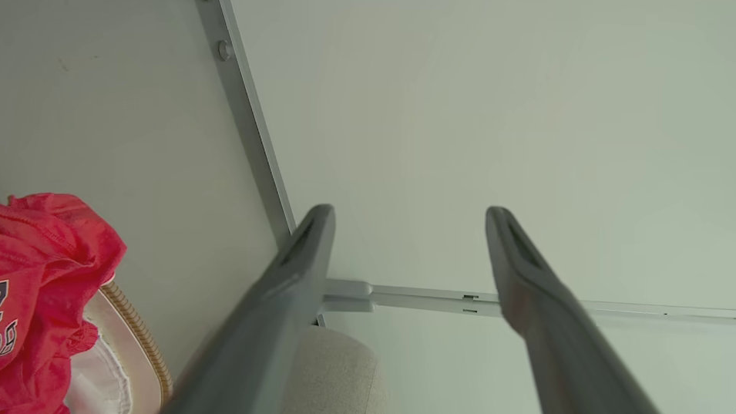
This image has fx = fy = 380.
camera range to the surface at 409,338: 0.98 metres
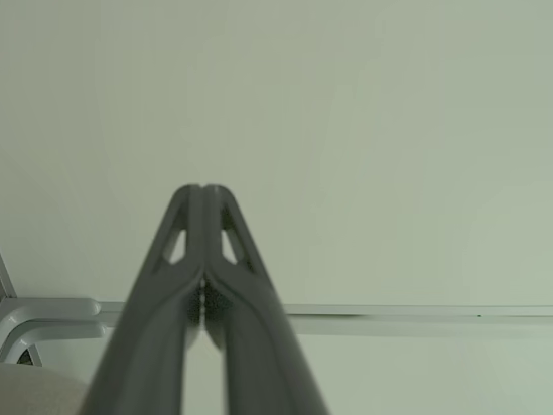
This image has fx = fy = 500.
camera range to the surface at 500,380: 1.01 metres
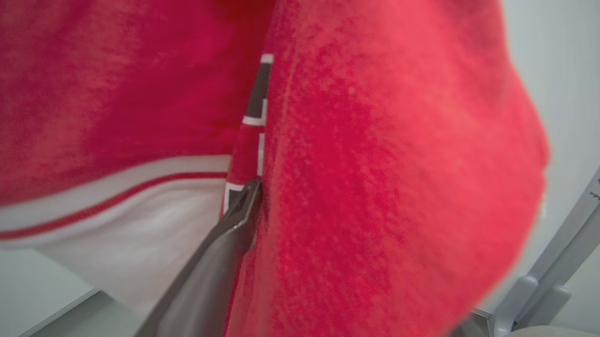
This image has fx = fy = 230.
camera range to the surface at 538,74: 0.38 metres
